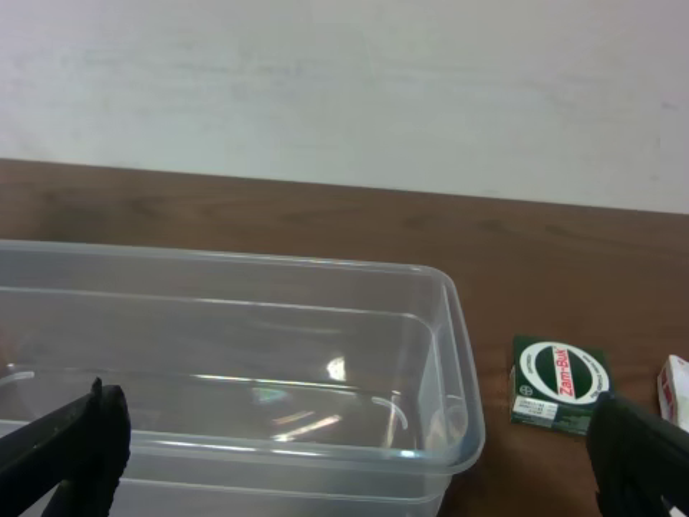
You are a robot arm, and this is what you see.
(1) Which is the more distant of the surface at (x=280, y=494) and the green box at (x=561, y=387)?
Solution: Probably the green box at (x=561, y=387).
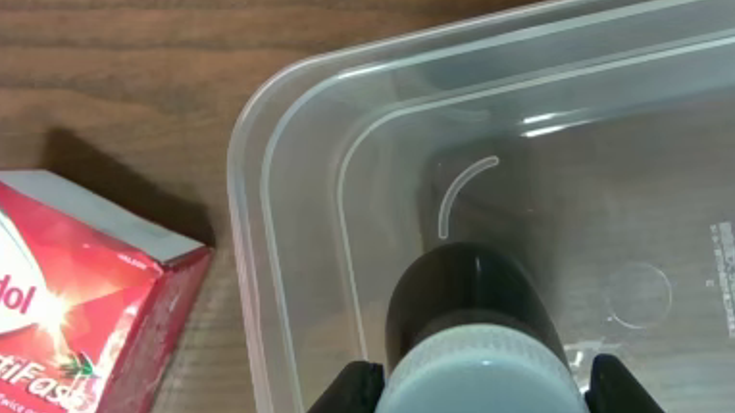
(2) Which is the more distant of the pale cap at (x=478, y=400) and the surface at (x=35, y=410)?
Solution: Probably the surface at (x=35, y=410).
